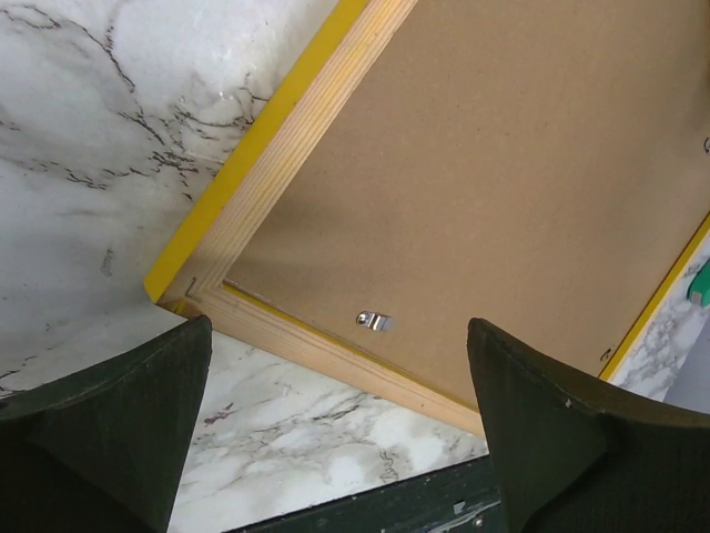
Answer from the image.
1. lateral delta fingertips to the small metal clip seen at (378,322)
1.7 centimetres to the right
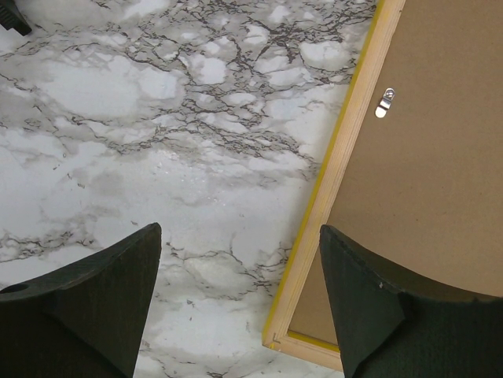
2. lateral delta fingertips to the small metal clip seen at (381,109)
10.6 centimetres to the right
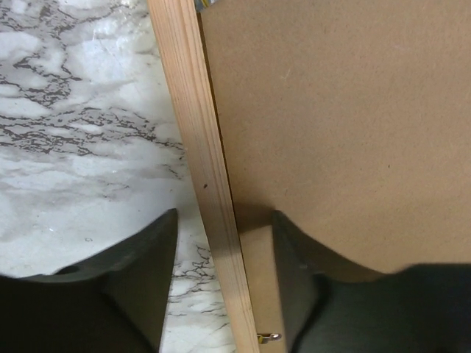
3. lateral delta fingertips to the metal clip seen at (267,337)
2.8 centimetres to the right
